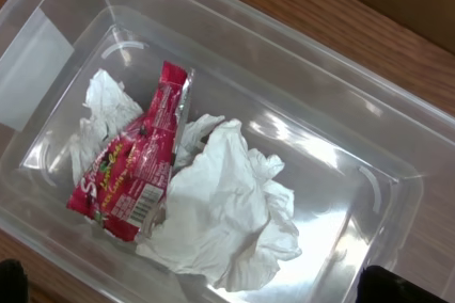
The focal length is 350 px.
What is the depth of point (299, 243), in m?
0.291
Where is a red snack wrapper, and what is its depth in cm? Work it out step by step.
Position in the image: (120, 192)
Edge pixels: (100, 223), (186, 89)
Span in the image = sqrt((186 - 100)^2 + (223 - 89)^2) = 159 px
Actual span ≈ 12.0 cm
Distance from the camera = focal length * actual span / span in the image = 350 * 12.0 / 159 = 26.4 cm
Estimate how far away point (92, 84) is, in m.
0.289
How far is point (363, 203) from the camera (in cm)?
29.6
